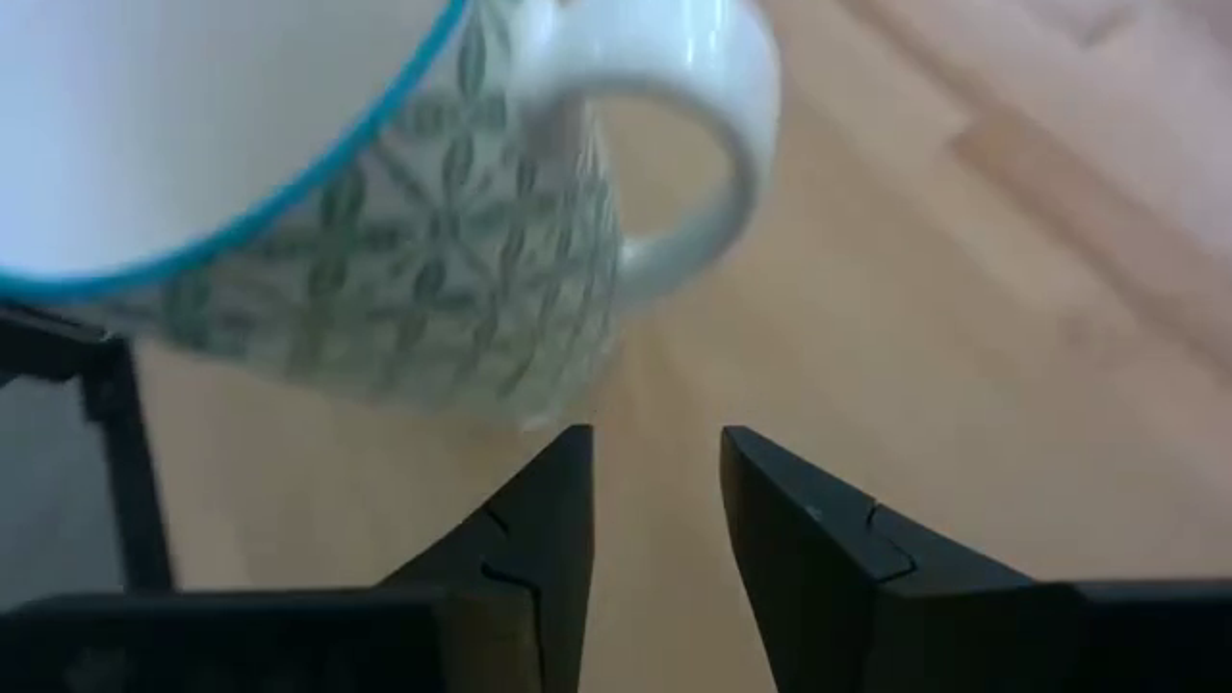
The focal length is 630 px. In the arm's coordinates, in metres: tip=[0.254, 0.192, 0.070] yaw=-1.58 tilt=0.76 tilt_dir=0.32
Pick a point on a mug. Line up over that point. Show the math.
Mug: at (310, 203)
Spot straight below the gripper: (733, 504)
Gap right in the image ≈ -0.025 m
Gap up in the image ≈ 0.016 m
Image right, in the arm's axes = (cos(yaw), sin(yaw)) = (cos(-1.58), sin(-1.58)) = (-0.009, -1.000)
Image up, in the arm's axes = (-sin(yaw), cos(yaw)) = (1.000, -0.009)
Move = gap right × image right + gap up × image up = -0.025 × (-0.009, -1.000) + 0.016 × (1.000, -0.009) = (0.016, 0.025) m
New position = tip + move = (0.254, 0.192) + (0.016, 0.025) = (0.270, 0.217) m
Distance to move = √(0.016² + 0.025²) = 0.030 m
Lined up to begin with (within 0.02 m)? 0.030 ≥ 0.02, so no
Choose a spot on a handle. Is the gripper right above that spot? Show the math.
Handle: at (686, 51)
Spot straight below the gripper: (733, 504)
Gap right in the image ≈ 0.012 m (as if seen from straight overhead; perspective puts the point's pixel left of the landing spot)
Gap up in the image ≈ 0.041 m
Image right, in the arm's axes = (cos(yaw), sin(yaw)) = (cos(-1.58), sin(-1.58)) = (-0.009, -1.000)
Image up, in the arm's axes = (-sin(yaw), cos(yaw)) = (1.000, -0.009)
Move = gap right × image right + gap up × image up = 0.012 × (-0.009, -1.000) + 0.041 × (1.000, -0.009) = (0.041, -0.012) m
New position = tip + move = (0.254, 0.192) + (0.041, -0.012) = (0.295, 0.180) m
Distance to move = √(0.041² + (-0.012)²) = 0.043 m
Lined up (within 0.02 m)? 0.043 ≥ 0.02, so no
